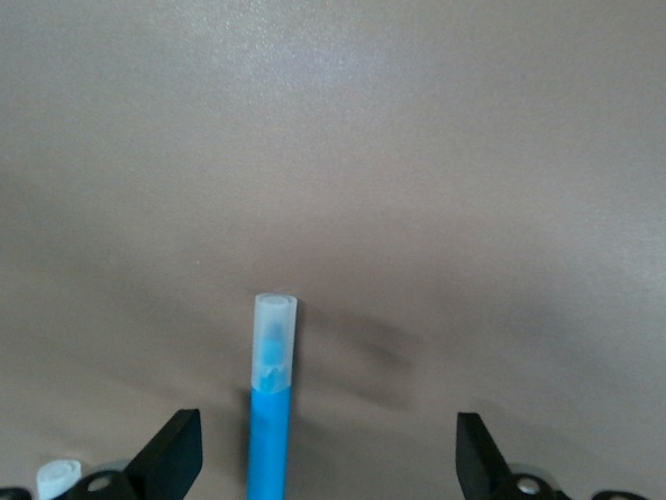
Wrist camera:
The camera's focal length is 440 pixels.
Question: Compute the up-down displacement of the blue marker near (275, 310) from the gripper's pointing axis in the gripper's frame. Use millimetres.
Answer: up: 42

Question: What lateral offset do the fingertips have to make up to be aligned with the blue marker, in millimetres?
Answer: left: 22

